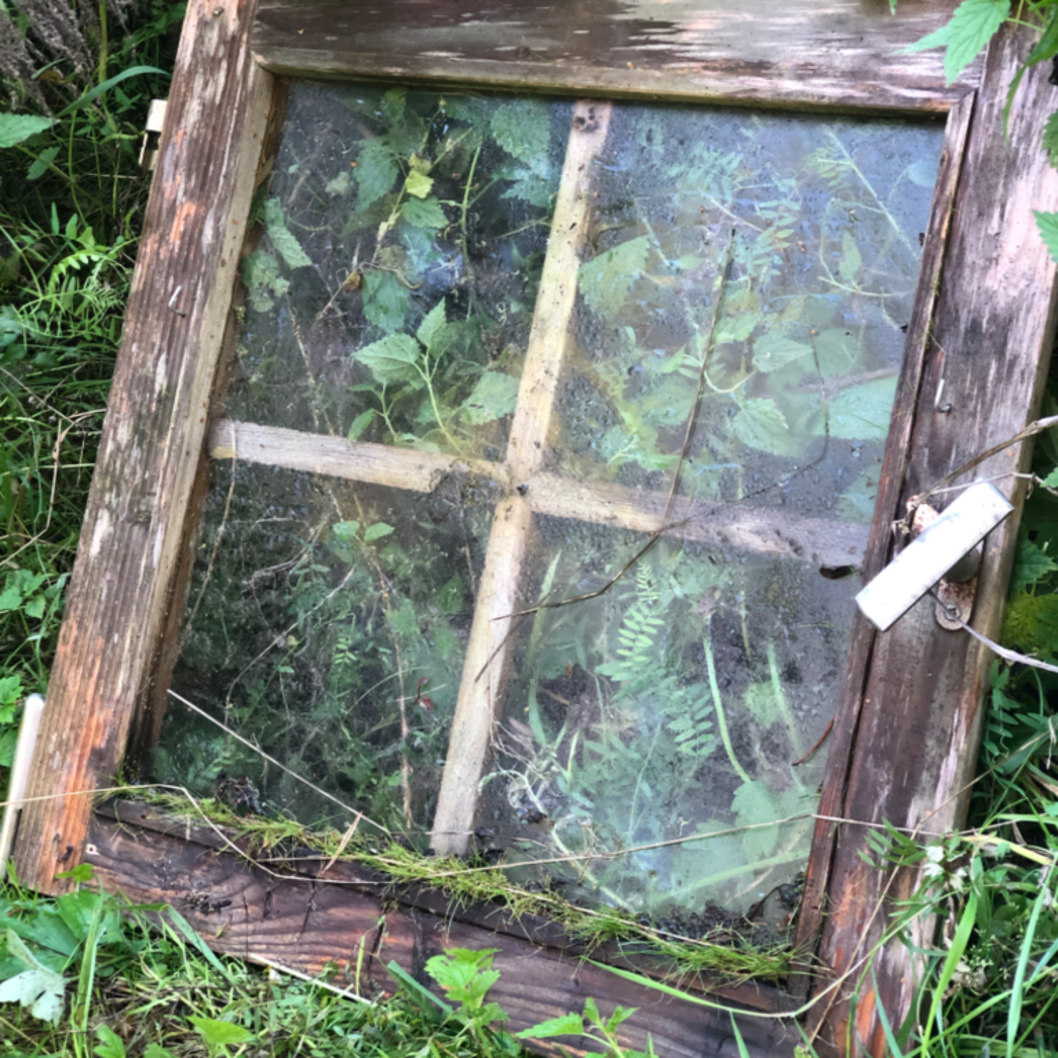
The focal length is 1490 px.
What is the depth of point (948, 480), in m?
0.964
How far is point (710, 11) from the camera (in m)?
1.027
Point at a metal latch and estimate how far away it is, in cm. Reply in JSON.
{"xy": [938, 561], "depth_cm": 88.9}
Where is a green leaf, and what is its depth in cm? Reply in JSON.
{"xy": [109, 87], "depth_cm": 127.1}
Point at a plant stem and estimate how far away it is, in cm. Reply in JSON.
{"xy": [721, 707], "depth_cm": 102.1}
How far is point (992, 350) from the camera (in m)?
0.963
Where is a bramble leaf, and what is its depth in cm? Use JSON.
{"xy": [612, 274], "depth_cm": 105.9}
